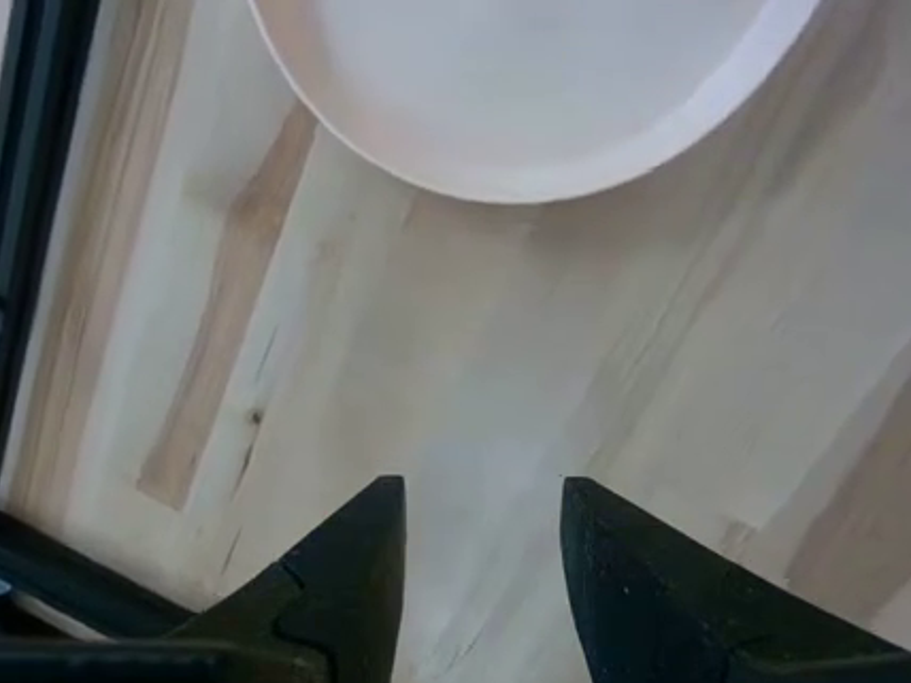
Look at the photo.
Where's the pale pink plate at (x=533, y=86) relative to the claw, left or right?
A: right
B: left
A
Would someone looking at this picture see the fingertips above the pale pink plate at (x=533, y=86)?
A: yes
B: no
B
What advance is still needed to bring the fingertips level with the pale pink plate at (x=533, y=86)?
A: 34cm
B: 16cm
B
